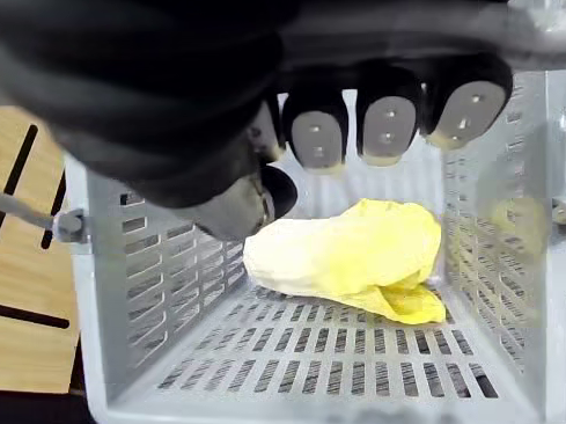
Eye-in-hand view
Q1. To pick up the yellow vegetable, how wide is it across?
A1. The yellow vegetable is roughly 8.9 centimetres across.

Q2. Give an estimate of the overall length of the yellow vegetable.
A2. The longest visible dimension of the yellow vegetable is 17.2 centimetres.

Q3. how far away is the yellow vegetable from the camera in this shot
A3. The camera is separated from the yellow vegetable by 31.1 centimetres.

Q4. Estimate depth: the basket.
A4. In this image, the depth of the basket is roughly 25.7 centimetres.

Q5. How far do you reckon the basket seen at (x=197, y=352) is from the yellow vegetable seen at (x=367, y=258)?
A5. The distance from the basket seen at (x=197, y=352) to the yellow vegetable seen at (x=367, y=258) is 15.3 centimetres.

